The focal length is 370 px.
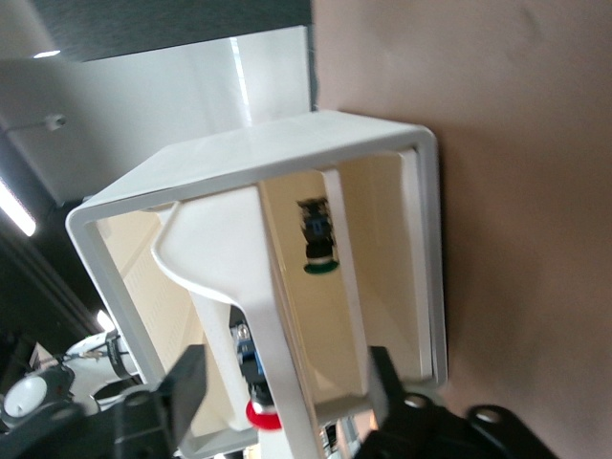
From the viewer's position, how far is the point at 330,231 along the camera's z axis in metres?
0.38

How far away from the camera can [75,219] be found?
0.27 meters

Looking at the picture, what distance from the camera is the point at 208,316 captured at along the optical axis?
32.6cm

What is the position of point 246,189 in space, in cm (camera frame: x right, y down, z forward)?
(-5.0, -3.5, 29.5)

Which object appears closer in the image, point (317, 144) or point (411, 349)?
point (317, 144)

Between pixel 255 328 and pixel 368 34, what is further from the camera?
pixel 368 34

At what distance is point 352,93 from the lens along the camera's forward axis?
1.688 ft

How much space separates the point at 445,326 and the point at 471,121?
8.18 inches

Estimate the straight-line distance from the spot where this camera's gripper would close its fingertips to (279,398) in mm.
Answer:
28

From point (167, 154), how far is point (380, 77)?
28.0cm

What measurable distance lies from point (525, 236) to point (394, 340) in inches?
10.47

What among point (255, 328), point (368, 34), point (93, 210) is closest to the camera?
point (255, 328)

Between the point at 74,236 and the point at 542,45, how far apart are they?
32.2 centimetres

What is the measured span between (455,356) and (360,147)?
22.9 centimetres

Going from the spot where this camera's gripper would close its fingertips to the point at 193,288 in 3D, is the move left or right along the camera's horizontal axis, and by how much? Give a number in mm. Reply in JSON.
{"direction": "left", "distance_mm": 46}

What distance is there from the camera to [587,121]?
0.555 feet

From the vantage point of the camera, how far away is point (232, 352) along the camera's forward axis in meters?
0.33

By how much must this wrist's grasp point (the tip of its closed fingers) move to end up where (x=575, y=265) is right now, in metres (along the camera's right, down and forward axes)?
(0.150, -0.046, 0.029)

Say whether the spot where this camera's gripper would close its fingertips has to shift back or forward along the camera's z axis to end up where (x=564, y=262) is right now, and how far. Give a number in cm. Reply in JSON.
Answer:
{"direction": "forward", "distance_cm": 3.5}

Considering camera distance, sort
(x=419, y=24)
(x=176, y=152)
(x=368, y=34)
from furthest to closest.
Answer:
(x=176, y=152), (x=368, y=34), (x=419, y=24)

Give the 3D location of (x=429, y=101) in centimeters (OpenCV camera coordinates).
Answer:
(10.1, -11.0, 30.8)

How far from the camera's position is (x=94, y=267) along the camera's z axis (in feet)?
0.95

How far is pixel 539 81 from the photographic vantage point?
0.627 ft

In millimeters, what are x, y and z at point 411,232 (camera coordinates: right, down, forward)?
(96, -1, 347)

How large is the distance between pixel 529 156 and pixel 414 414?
0.17 meters

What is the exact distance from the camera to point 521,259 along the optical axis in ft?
0.77

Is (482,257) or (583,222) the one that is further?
(482,257)
